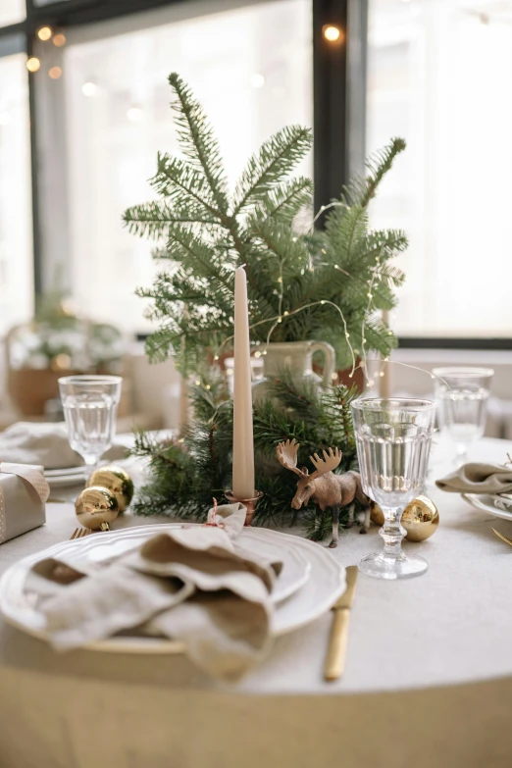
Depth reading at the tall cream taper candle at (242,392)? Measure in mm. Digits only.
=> 1067
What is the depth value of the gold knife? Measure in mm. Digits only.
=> 877
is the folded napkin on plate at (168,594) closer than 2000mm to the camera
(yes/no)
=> yes
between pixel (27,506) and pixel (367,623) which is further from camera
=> pixel (27,506)
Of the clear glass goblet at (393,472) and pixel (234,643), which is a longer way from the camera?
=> clear glass goblet at (393,472)
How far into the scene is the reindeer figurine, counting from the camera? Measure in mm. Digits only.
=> 1067
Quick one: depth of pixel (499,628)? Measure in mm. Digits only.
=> 892
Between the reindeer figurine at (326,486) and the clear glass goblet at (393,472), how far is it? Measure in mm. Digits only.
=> 91
